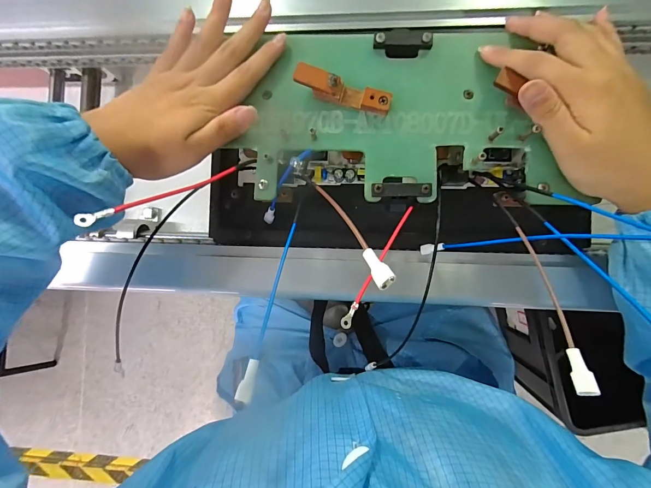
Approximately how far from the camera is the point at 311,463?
0.657 feet

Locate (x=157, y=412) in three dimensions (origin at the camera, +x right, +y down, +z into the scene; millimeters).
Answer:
(-572, 572, 1117)

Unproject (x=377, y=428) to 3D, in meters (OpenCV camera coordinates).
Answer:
(0.036, 0.126, 0.225)

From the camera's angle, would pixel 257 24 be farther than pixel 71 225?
Yes

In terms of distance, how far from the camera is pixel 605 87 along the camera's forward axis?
0.681 feet

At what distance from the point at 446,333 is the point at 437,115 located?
302mm

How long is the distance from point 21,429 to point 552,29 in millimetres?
1726

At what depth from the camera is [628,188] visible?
8.73 inches

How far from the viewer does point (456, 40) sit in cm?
26.0

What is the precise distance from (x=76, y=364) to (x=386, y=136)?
1372 mm

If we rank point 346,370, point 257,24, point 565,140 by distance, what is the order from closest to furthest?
point 565,140 → point 257,24 → point 346,370

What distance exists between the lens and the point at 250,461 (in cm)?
20.9

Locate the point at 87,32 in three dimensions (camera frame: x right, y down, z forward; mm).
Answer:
(-246, -218, 340)

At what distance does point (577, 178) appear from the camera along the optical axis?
0.771 feet

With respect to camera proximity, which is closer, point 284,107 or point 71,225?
point 71,225

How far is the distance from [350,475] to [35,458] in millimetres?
1519

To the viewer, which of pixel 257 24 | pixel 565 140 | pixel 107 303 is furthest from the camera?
pixel 107 303

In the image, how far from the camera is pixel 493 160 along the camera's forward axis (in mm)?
285

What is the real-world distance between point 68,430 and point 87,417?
0.292 ft

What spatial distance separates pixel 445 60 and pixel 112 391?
1370 mm

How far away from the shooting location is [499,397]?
26.7 centimetres

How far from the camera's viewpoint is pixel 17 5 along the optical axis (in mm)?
328

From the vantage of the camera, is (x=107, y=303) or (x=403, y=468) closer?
(x=403, y=468)
